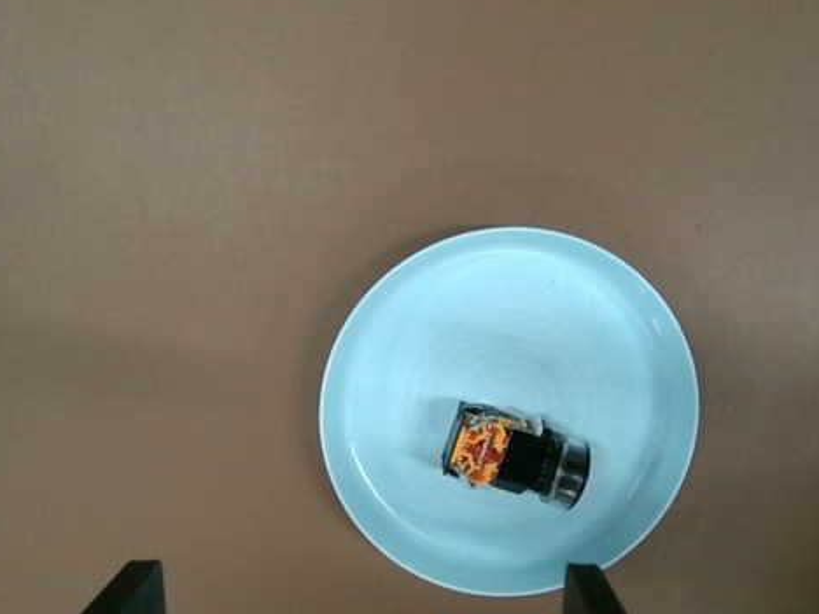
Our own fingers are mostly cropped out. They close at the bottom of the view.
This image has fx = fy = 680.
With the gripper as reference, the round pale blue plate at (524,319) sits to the right.
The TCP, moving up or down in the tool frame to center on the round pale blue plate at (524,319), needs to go 5.9 centimeters up.
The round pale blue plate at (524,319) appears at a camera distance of 34.0 centimeters.
